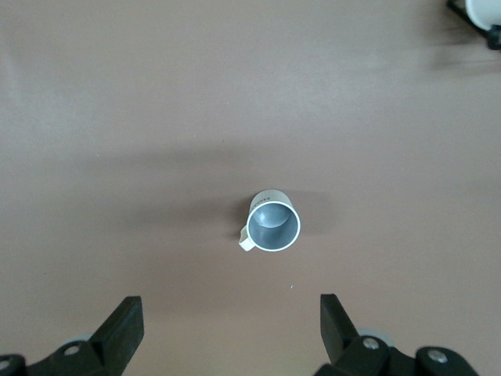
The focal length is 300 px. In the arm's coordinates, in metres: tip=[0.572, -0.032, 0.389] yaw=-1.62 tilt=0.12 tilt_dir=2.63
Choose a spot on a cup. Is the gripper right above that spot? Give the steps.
Cup: at (272, 229)
Where the gripper would land: (255, 174)
Offset right in the picture: about 0.030 m
Offset up in the picture: about -0.100 m
Picture right, in the arm's axes = (cos(yaw), sin(yaw)) = (cos(-1.62), sin(-1.62)) = (-0.049, -0.999)
Picture up, in the arm's axes = (-sin(yaw), cos(yaw)) = (0.999, -0.049)
Move = offset right * picture right + offset up * picture up = 0.030 * (-0.049, -0.999) + (-0.100) * (0.999, -0.049) = (-0.101, -0.025) m
Target = tip + move = (0.572, -0.032) + (-0.101, -0.025) = (0.471, -0.057) m
Length of the move = sqrt((-0.101)^2 + (-0.025)^2) = 0.104 m
Lined up (within 0.02 m)? 0.104 >= 0.02, so no
